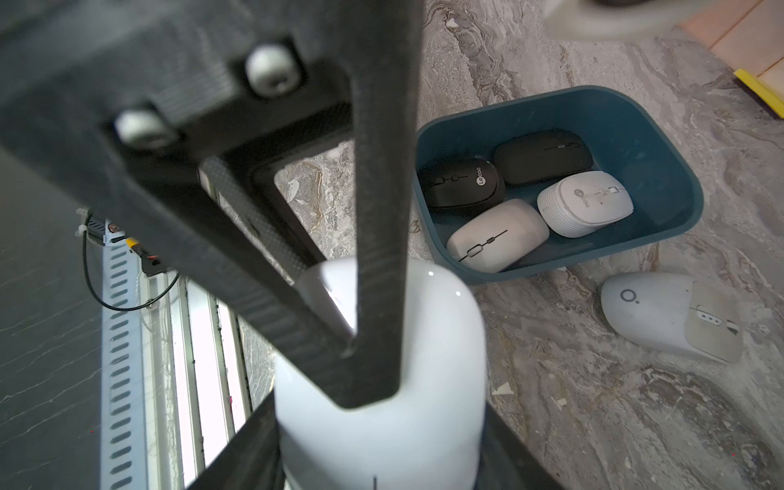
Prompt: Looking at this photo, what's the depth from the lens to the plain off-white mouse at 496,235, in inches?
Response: ~10.8 inches

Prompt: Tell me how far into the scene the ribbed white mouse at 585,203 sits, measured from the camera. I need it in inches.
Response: ~10.8 inches

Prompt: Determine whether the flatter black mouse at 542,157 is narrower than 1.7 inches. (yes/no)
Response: no

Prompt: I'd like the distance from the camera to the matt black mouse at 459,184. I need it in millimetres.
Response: ~296 millimetres

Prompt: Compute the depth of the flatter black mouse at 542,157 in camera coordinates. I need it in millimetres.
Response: ~309 millimetres

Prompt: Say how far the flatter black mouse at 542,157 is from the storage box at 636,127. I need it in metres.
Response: ~0.085 metres

